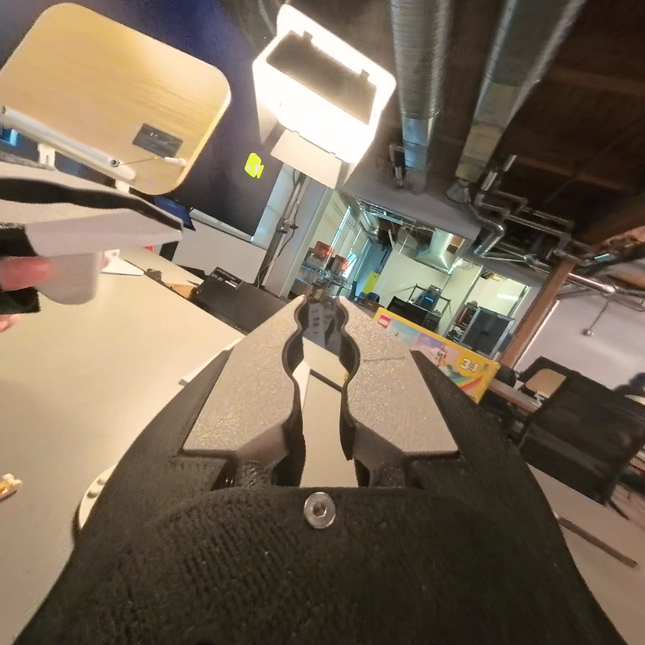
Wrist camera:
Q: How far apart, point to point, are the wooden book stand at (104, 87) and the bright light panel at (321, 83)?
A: 0.343 m
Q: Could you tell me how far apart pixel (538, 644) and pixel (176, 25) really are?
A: 1.926 m
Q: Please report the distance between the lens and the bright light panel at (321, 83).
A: 0.418 m
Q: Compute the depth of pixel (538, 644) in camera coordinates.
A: 0.037 m
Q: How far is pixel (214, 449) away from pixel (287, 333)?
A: 0.049 m
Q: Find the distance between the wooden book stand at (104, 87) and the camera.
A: 0.429 m
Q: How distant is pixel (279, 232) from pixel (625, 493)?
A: 5.161 m
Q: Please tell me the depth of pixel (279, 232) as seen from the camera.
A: 0.742 m
